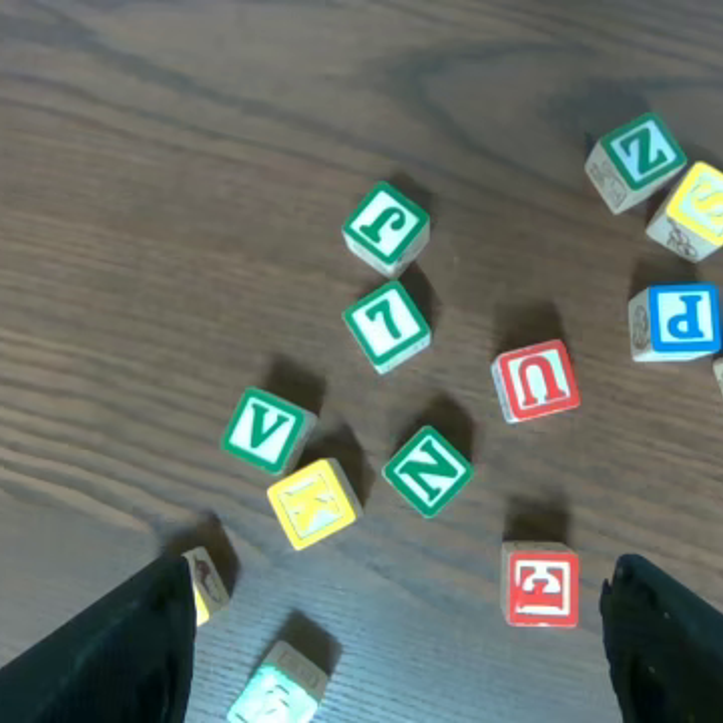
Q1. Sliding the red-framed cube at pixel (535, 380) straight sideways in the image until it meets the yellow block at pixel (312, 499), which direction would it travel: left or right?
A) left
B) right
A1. A

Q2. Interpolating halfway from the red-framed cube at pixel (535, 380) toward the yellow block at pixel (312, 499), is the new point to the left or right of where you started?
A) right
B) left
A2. B

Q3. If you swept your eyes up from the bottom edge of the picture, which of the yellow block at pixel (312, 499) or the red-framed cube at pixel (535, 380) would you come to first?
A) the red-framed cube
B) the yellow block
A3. B

